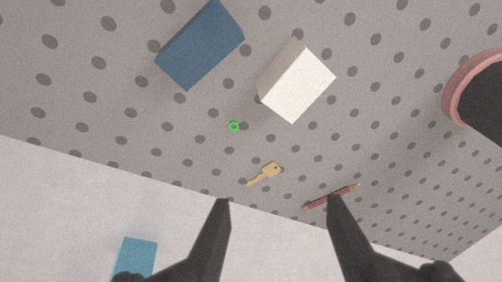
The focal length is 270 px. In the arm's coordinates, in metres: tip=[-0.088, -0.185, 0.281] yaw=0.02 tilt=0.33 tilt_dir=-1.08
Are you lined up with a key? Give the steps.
Key: at (266, 171)
Going straight down, the gripper lands at: (241, 67)
Gap right in the image ≈ 0.018 m
Gap up in the image ≈ -0.130 m
Image right, in the arm's axes = (cos(yaw), sin(yaw)) = (cos(0.02), sin(0.02)) = (1.000, 0.020)
Image up, in the arm's axes = (-sin(yaw), cos(yaw)) = (-0.020, 1.000)
Move = gap right × image right + gap up × image up = 0.018 × (1.000, 0.020) + (-0.130) × (-0.020, 1.000) = (0.021, -0.130) m
New position = tip + move = (-0.088, -0.185) + (0.021, -0.130) = (-0.067, -0.315) m
Length of the move = √(0.021² + (-0.130)²) = 0.132 m
Lined up (within 0.02 m)? 0.132 ≥ 0.02, so no
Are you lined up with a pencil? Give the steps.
Pencil: at (323, 197)
Going straight down, the gripper lands at: (241, 67)
Gap right in the image ≈ 0.098 m
Gap up in the image ≈ -0.191 m
Image right, in the arm's axes = (cos(yaw), sin(yaw)) = (cos(0.02), sin(0.02)) = (1.000, 0.020)
Image up, in the arm's axes = (-sin(yaw), cos(yaw)) = (-0.020, 1.000)
Move = gap right × image right + gap up × image up = 0.098 × (1.000, 0.020) + (-0.191) × (-0.020, 1.000) = (0.102, -0.189) m
New position = tip + move = (-0.088, -0.185) + (0.102, -0.189) = (0.014, -0.374) m
Length of the move = √(0.102² + (-0.189)²) = 0.215 m
Lined up (within 0.02 m)? 0.215 ≥ 0.02, so no
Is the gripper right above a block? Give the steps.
Block: at (293, 81)
Going straight down, the gripper lands at: (241, 67)
Gap right in the image ≈ 0.042 m
Gap up in the image ≈ -0.001 m
Image right, in the arm's axes = (cos(yaw), sin(yaw)) = (cos(0.02), sin(0.02)) = (1.000, 0.020)
Image up, in the arm's axes = (-sin(yaw), cos(yaw)) = (-0.020, 1.000)
Move = gap right × image right + gap up × image up = 0.042 × (1.000, 0.020) + (-0.001) × (-0.020, 1.000) = (0.042, 0.000) m
New position = tip + move = (-0.088, -0.185) + (0.042, 0.000) = (-0.046, -0.185) m
Length of the move = √(0.042² + 0.000²) = 0.042 m
Lined up (within 0.02 m)? 0.042 ≥ 0.02, so no
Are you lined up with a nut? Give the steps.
Nut: at (233, 127)
Going straight down, the gripper lands at: (241, 67)
Gap right in the image ≈ -0.015 m
Gap up in the image ≈ -0.063 m
Image right, in the arm's axes = (cos(yaw), sin(yaw)) = (cos(0.02), sin(0.02)) = (1.000, 0.020)
Image up, in the arm's axes = (-sin(yaw), cos(yaw)) = (-0.020, 1.000)
Move = gap right × image right + gap up × image up = -0.015 × (1.000, 0.020) + (-0.063) × (-0.020, 1.000) = (-0.014, -0.063) m
New position = tip + move = (-0.088, -0.185) + (-0.014, -0.063) = (-0.102, -0.248) m
Length of the move = √((-0.014)² + (-0.063)²) = 0.065 m
Lined up (within 0.02 m)? 0.065 ≥ 0.02, so no
